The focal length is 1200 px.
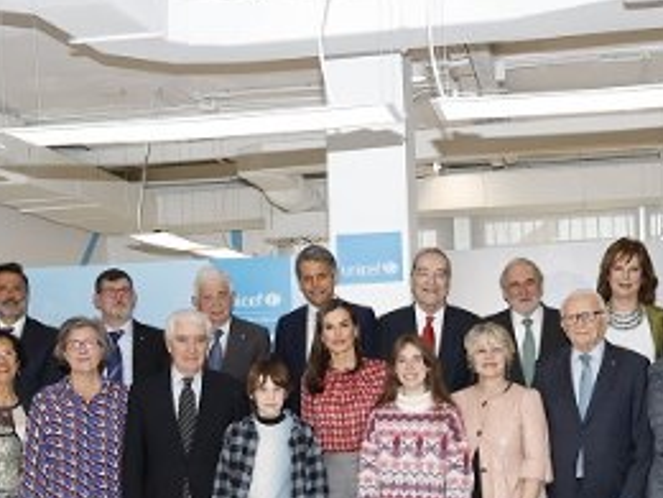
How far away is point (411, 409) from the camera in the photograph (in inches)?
180

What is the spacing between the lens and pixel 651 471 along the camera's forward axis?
4.49 m

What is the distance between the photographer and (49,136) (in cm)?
483

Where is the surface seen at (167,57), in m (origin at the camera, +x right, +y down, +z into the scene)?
(-0.89, -1.03, 6.69)

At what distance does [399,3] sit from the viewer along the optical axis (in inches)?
253

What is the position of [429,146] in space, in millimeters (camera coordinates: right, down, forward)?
(875, -895, 10718)

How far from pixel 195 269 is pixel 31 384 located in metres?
1.46

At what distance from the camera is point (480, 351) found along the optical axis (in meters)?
4.64

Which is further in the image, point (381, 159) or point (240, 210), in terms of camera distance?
point (240, 210)

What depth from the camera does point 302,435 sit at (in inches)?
187

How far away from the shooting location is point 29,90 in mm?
9255

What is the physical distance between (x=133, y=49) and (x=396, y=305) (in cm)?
204

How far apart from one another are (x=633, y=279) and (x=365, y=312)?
123 centimetres

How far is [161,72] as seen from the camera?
861 cm

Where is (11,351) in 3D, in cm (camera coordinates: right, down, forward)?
(-134, 43, 508)

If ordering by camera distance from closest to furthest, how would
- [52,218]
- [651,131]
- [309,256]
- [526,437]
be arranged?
[526,437] < [309,256] < [651,131] < [52,218]

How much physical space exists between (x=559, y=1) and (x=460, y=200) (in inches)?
271

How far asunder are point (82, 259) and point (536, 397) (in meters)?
10.5

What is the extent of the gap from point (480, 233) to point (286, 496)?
10390mm

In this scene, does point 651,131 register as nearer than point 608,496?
No

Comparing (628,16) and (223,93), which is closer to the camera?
(628,16)

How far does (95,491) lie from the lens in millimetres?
4877

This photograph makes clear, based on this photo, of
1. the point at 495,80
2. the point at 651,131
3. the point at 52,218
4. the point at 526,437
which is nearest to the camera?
the point at 526,437
